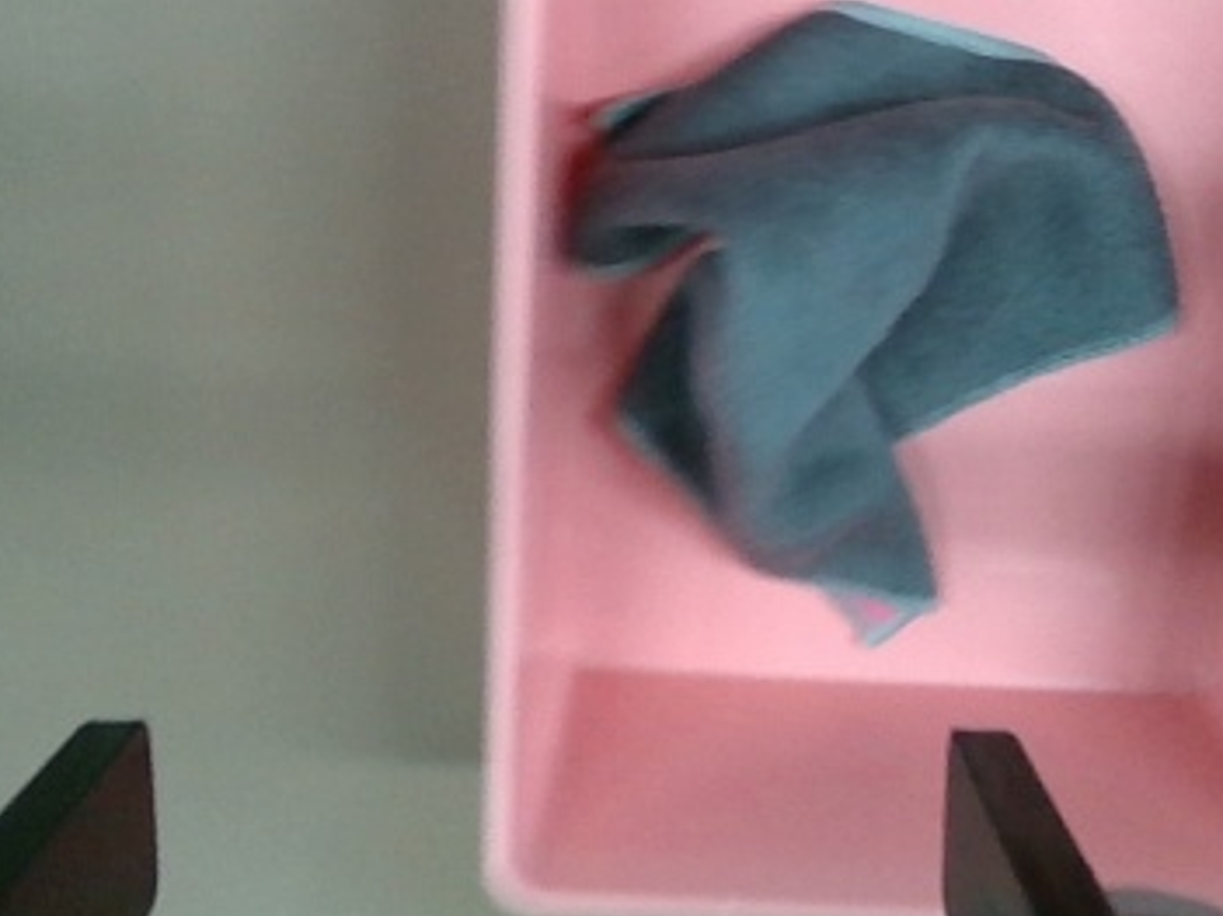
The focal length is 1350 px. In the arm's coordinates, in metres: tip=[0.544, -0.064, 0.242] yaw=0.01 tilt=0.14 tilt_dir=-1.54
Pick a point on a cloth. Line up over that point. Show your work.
Cloth: at (911, 221)
Going straight down, the gripper lands at: (605, 280)
Offset right in the image ≈ 0.082 m
Offset up in the image ≈ 0.022 m
Image right, in the arm's axes = (cos(yaw), sin(yaw)) = (cos(0.01), sin(0.01)) = (1.000, 0.010)
Image up, in the arm's axes = (-sin(yaw), cos(yaw)) = (-0.010, 1.000)
Move = offset right · image right + offset up · image up = 0.082 · (1.000, 0.010) + 0.022 · (-0.010, 1.000) = (0.082, 0.023) m
Goal = tip + move = (0.544, -0.064) + (0.082, 0.023) = (0.626, -0.041) m
Length of the move = √(0.082² + 0.023²) = 0.085 m
Lined up to begin with (within 0.02 m)? 0.085 ≥ 0.02, so no
